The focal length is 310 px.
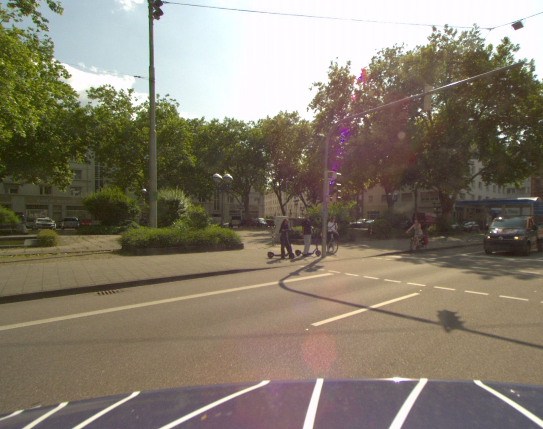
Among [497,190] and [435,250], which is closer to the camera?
[435,250]

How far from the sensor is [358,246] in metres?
16.7

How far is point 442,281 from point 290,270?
194 inches

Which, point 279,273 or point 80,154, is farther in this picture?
point 80,154

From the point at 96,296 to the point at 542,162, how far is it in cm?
3692

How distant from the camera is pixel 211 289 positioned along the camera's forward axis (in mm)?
7940

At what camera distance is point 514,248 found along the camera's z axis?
12422mm

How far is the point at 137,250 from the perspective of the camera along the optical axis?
1317 cm

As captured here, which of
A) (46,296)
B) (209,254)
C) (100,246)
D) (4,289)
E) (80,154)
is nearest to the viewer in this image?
(46,296)

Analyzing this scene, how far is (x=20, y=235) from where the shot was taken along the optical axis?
84.2ft

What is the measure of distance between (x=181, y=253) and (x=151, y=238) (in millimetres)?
1300

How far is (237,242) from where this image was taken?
1514 cm

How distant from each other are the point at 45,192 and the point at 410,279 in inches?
2454

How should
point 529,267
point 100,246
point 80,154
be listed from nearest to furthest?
point 529,267, point 100,246, point 80,154

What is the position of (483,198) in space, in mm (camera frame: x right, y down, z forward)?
(43576, -3287, 56708)

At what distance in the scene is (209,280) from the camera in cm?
911

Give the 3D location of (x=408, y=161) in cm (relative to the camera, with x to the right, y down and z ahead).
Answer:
(1395, -540, 2919)

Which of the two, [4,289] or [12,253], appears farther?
[12,253]

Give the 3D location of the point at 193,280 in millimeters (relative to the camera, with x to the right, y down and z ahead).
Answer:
(-2053, 1824, 8864)

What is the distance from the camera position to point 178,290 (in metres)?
8.05

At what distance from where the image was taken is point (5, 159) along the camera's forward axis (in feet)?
130

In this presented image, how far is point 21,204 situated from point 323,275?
2362 inches

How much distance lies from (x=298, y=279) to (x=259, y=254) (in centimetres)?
541
